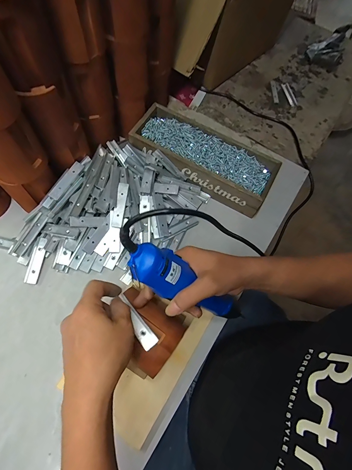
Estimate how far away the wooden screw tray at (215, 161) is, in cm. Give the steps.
Opposite edges: (134, 125), (268, 192)
True span ≈ 29.3 cm
Span in pixels = √((268 - 134)² + (192 - 125)²) = 150 px
Focal length ≈ 260 px
Depth = focal length × true span / span in pixels = 260 × 29.3 / 150 = 50.8 cm
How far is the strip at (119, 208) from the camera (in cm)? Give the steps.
Opposite edges: (124, 183), (115, 228)
True span ≈ 8.1 cm
Span in pixels = √((124 - 115)² + (228 - 183)²) = 46 px
Depth = focal length × true span / span in pixels = 260 × 8.1 / 46 = 45.8 cm
